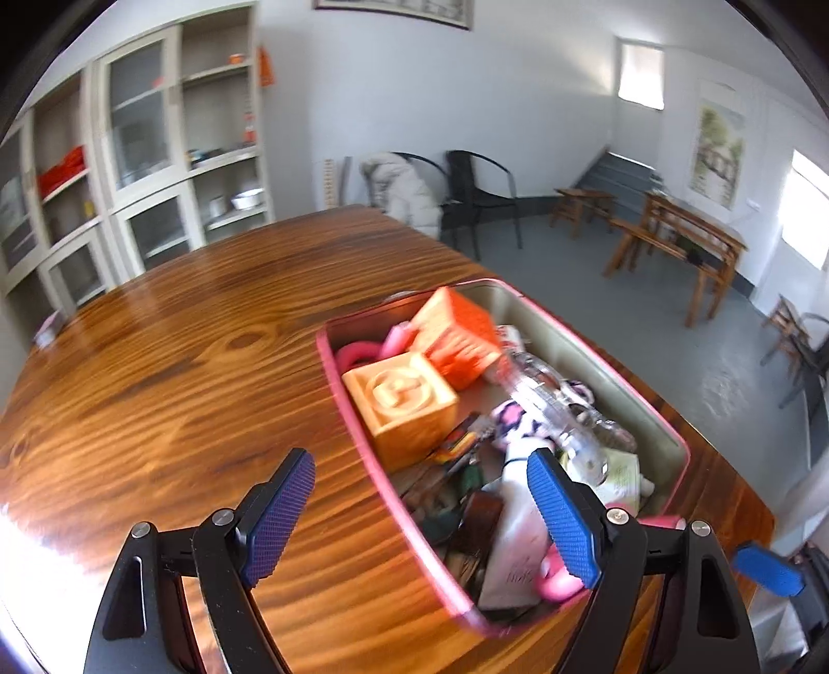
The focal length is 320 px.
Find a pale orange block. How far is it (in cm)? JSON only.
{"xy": [399, 405], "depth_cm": 19.0}
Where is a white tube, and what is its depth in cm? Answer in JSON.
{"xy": [512, 549], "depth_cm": 14.1}
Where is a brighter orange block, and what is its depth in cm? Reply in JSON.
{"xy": [460, 337], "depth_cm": 22.5}
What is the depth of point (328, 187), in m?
1.669
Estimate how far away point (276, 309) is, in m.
0.364
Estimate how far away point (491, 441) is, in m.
0.212
